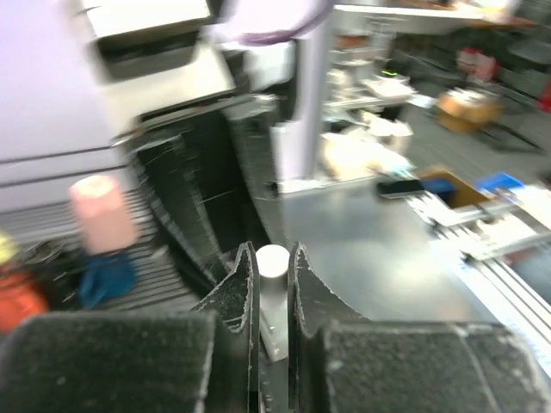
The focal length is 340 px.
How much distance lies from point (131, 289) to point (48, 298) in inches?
5.34

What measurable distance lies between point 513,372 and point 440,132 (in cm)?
323.7

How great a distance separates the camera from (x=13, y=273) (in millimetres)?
531

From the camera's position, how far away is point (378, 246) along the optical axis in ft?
2.546

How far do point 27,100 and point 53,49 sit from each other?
0.114 m

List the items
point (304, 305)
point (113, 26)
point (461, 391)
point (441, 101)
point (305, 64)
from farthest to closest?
point (441, 101), point (305, 64), point (113, 26), point (304, 305), point (461, 391)

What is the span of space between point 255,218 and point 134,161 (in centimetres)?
6.8

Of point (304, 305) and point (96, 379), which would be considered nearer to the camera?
point (96, 379)

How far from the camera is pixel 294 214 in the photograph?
0.853 meters

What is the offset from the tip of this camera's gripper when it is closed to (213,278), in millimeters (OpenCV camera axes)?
(-31, 15, 13)

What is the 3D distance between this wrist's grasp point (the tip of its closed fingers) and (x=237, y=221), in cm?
6.5

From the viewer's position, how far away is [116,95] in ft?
0.485

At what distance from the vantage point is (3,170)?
697mm

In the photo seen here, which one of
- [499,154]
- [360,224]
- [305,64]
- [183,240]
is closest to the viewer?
[183,240]

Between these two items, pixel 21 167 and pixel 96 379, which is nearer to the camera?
pixel 96 379

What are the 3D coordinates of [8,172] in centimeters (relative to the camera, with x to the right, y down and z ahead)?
(-57.2, -7.4, 70.1)

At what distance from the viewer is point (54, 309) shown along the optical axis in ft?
1.965

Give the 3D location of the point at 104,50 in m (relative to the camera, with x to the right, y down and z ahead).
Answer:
(-0.061, -0.055, 0.117)

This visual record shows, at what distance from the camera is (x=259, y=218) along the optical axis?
175 millimetres

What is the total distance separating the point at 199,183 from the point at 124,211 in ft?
1.373

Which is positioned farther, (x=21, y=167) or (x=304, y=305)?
(x=21, y=167)

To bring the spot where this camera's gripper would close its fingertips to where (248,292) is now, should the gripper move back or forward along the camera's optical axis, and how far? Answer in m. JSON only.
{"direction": "back", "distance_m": 0.059}

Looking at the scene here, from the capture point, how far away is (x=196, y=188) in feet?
0.597

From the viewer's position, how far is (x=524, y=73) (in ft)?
10.429

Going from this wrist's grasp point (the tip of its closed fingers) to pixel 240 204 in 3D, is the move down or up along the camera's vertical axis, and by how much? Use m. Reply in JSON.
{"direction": "up", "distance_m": 0.021}

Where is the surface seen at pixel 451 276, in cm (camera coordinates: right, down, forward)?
(36.5, 14.7, 71.5)

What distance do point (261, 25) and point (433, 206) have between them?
611mm
